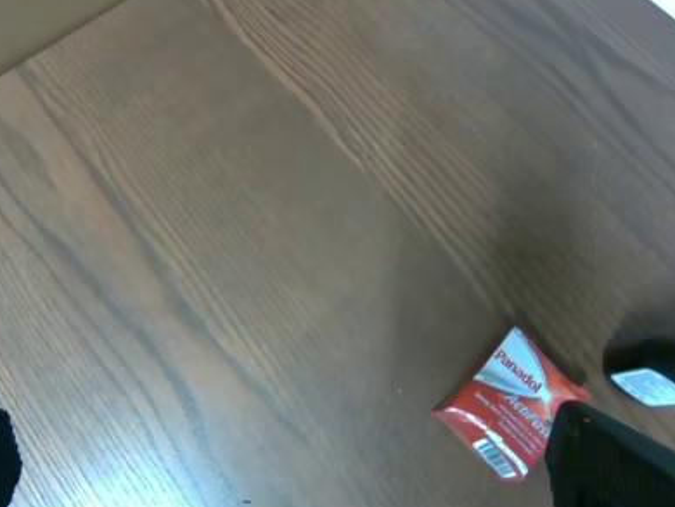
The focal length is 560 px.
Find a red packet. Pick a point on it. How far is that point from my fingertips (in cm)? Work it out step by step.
Where the fingertips would meet: pixel (263, 435), depth ≈ 9.5 cm
Red packet: pixel (501, 410), depth ≈ 39.5 cm
Forward = object depth - fingertip depth = 39.5 - 9.5 = 30.0 cm
Right of the fingertips ≈ 16.4 cm
Down from the fingertips ≈ 9.0 cm
Straight-line distance = √(forward² + right² + down²) = √(30.0² + 16.4² + 9.0²) = 35.4 cm
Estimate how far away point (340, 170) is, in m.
0.499
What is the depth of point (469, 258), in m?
0.470
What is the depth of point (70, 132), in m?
0.516
